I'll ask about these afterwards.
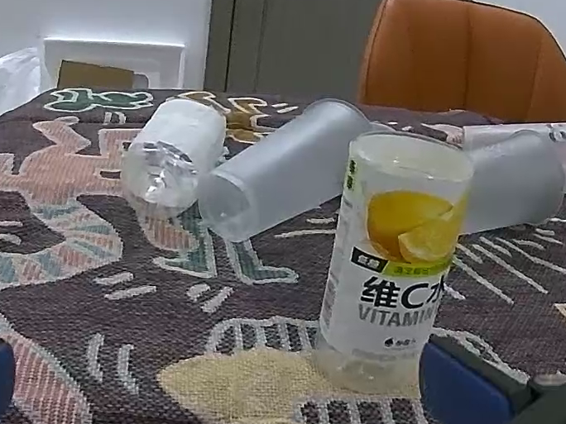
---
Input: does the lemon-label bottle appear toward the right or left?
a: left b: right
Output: b: right
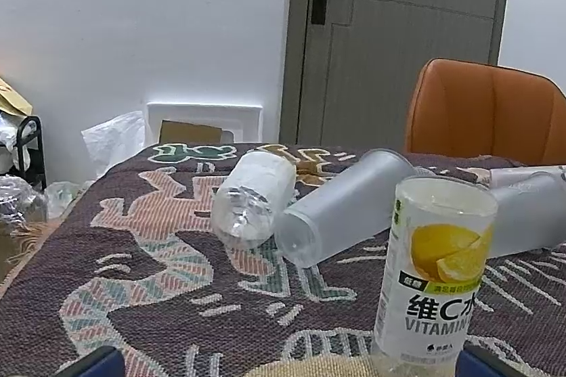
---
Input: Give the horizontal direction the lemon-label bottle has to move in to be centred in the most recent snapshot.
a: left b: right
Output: a: left
